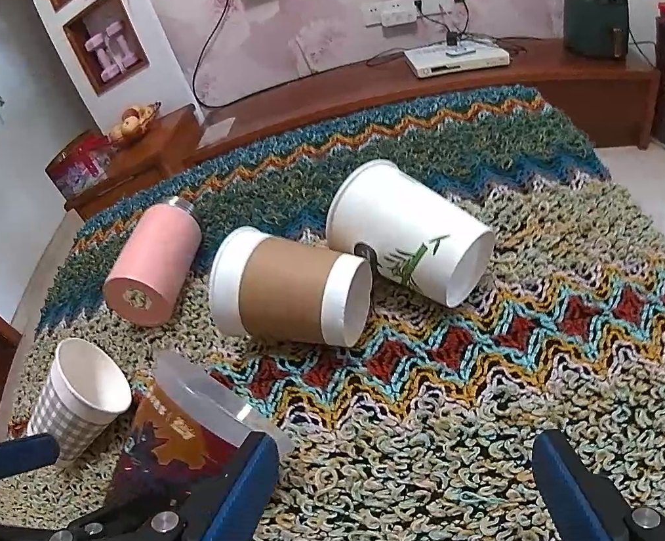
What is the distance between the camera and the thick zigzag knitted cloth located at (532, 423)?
17.7 centimetres

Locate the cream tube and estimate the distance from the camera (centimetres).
This photo doesn't show any cream tube.

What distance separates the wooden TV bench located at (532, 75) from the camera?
108.4 centimetres

